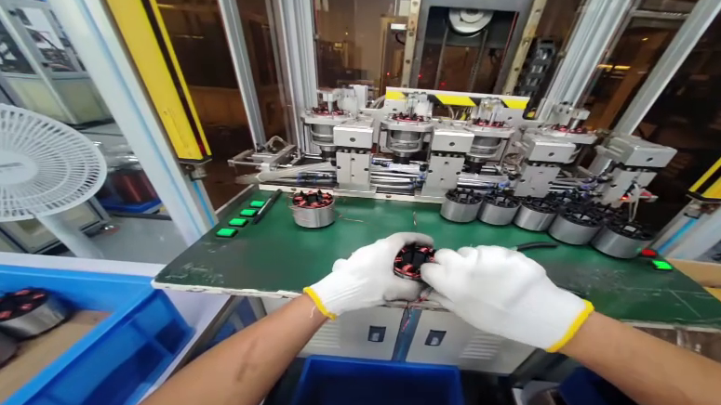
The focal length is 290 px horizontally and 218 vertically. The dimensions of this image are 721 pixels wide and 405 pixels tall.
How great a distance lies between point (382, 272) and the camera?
0.304 metres

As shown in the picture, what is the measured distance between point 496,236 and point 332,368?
0.824m

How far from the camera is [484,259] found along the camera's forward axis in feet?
0.778

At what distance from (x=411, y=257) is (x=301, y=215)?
21.4 centimetres

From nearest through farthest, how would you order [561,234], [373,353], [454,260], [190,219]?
[454,260] < [561,234] < [190,219] < [373,353]

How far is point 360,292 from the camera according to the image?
29.1 centimetres

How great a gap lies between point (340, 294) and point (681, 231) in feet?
1.983

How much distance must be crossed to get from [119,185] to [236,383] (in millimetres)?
2368

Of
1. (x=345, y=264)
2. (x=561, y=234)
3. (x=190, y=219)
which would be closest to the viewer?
(x=345, y=264)

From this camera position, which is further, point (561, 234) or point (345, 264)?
point (561, 234)

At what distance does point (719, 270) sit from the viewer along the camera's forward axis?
453 mm

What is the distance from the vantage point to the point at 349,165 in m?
0.501

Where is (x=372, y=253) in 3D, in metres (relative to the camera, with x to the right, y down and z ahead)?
(0.016, 0.075, 0.318)

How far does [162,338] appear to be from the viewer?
0.446m

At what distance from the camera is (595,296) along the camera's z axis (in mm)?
337

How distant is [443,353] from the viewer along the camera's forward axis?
2.735 ft

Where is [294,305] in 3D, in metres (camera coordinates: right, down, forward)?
(-0.062, 0.134, 0.285)

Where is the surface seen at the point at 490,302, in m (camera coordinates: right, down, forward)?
(0.103, 0.104, 0.214)

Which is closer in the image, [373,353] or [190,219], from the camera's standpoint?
[190,219]

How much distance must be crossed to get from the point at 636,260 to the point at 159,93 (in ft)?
2.475

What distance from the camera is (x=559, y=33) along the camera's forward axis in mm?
1120

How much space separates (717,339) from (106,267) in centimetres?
123.4

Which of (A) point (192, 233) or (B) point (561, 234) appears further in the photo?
(A) point (192, 233)
